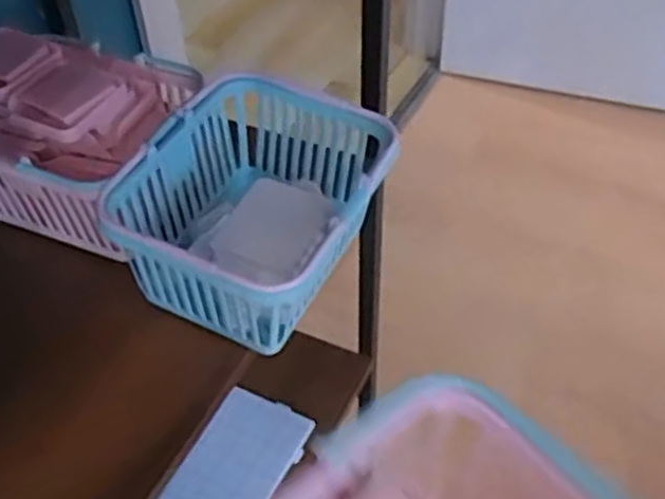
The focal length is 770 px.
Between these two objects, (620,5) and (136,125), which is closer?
(136,125)

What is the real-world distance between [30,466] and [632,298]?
103.6 cm

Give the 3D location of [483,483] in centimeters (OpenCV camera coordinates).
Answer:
(5.9, 9.1, 30.2)

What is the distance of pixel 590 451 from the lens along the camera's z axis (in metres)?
1.04

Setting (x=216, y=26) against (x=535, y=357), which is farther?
(x=216, y=26)

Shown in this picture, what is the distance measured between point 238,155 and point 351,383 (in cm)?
27.6

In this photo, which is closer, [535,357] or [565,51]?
[535,357]

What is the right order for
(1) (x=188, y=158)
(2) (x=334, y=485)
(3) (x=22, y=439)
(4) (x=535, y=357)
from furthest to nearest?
(4) (x=535, y=357) → (1) (x=188, y=158) → (3) (x=22, y=439) → (2) (x=334, y=485)

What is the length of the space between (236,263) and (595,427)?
0.82 m

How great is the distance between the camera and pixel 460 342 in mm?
1193

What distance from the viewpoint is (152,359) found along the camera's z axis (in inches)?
17.54

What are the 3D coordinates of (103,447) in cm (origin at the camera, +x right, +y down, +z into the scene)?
(-12.3, 10.6, 41.0)

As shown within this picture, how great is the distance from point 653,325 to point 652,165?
1.232 ft

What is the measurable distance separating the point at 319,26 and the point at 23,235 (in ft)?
4.32

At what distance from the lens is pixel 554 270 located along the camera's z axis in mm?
1272

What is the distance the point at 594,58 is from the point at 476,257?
0.49 m

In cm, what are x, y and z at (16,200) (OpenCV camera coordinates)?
(-20.2, -3.1, 48.7)

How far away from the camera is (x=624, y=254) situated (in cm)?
128.9

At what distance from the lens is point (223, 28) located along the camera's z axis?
164.5cm

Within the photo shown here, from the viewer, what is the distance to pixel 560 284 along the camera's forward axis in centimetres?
125.1

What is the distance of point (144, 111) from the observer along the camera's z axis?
0.48 m

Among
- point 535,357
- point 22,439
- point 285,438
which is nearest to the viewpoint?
point 22,439

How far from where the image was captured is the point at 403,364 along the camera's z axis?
3.845 ft
